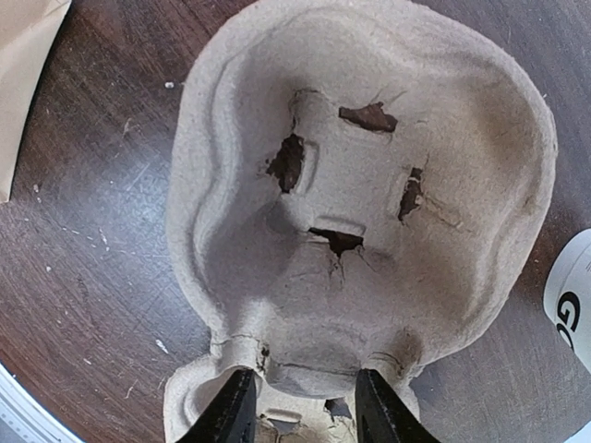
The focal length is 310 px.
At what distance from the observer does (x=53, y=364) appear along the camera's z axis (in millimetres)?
153

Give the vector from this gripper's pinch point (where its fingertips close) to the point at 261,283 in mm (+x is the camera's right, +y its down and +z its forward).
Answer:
(-14, -33, 8)

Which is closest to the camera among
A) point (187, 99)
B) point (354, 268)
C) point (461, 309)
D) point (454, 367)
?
point (187, 99)

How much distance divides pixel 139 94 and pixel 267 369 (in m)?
0.11

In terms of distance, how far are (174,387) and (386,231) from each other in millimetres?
101

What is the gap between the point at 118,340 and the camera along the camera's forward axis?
14.3 centimetres

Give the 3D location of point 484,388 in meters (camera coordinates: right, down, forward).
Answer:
(0.116, 0.106, 0.154)

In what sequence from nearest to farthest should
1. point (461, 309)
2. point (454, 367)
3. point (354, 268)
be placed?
point (461, 309)
point (354, 268)
point (454, 367)

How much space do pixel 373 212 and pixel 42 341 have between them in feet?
0.71

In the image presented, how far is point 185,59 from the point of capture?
4.12 inches

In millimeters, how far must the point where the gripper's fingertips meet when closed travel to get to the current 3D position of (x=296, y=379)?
4

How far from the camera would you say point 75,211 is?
0.12m

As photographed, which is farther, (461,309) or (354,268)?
(354,268)

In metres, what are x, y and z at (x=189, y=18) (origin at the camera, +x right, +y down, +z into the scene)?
(-0.043, -0.078, 0.100)

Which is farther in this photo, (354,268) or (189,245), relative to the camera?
(354,268)

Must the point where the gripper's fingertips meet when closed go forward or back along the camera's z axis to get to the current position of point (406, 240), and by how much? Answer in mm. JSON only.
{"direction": "forward", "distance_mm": 26}

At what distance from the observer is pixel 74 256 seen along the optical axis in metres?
0.13

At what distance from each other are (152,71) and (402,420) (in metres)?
0.14

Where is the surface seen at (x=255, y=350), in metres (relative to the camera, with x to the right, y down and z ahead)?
(-0.015, 0.045, 0.100)

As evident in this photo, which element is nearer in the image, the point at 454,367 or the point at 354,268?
the point at 354,268

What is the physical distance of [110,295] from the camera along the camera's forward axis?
13.5 centimetres

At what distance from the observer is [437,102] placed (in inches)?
3.37

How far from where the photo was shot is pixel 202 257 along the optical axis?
8.3 centimetres

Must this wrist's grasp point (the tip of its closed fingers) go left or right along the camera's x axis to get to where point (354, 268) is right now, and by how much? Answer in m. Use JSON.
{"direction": "right", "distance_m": 0.018}

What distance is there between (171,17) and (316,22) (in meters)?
0.07

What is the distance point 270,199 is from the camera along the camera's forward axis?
112mm

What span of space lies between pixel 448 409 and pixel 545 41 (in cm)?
21.3
